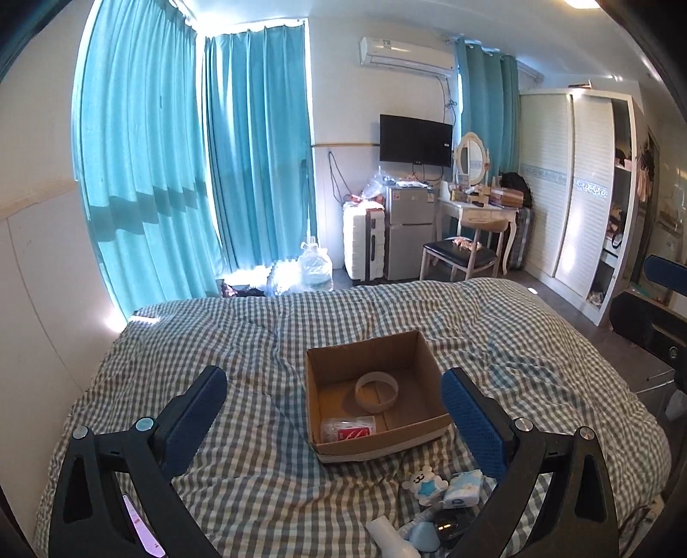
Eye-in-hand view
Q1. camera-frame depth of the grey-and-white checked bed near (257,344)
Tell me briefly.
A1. Roughly 62.9 cm from the viewpoint.

